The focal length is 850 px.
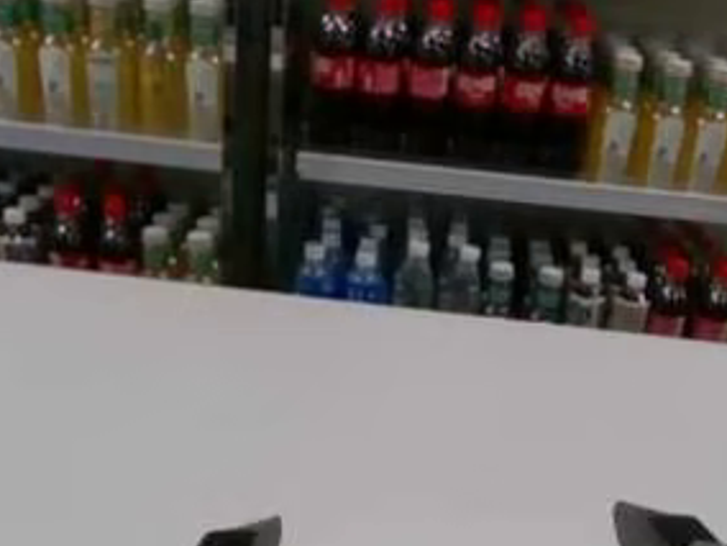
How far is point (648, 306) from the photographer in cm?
132.8

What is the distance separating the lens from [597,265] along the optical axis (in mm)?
1379

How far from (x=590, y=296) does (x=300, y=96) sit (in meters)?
0.540

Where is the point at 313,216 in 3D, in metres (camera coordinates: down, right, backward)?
(-0.096, -0.084, -1.512)

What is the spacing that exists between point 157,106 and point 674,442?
40.73 inches

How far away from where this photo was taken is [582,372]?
538mm

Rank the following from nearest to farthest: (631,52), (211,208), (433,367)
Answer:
(433,367), (631,52), (211,208)

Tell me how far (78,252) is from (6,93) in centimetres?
25.0

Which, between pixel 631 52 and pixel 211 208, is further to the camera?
pixel 211 208

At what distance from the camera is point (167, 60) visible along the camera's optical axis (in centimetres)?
129.8

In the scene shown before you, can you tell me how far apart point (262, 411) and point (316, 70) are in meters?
0.885

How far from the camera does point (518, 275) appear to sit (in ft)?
4.692

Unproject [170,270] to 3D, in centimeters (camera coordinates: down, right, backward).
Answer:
(-0.2, -30.5, -138.8)

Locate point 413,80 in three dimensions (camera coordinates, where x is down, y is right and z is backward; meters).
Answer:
(-0.280, 0.076, -1.276)

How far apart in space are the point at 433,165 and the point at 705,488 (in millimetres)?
893

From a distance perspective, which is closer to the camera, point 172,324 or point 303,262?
point 172,324

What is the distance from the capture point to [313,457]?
1.401 ft

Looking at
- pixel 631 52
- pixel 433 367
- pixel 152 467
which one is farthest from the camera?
pixel 631 52

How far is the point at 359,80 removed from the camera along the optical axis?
1283 millimetres

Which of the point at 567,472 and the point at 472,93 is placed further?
the point at 472,93

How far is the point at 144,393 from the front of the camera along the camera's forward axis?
473 mm

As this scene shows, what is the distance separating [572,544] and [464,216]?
3.796 ft

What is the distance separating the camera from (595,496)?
41.4 cm
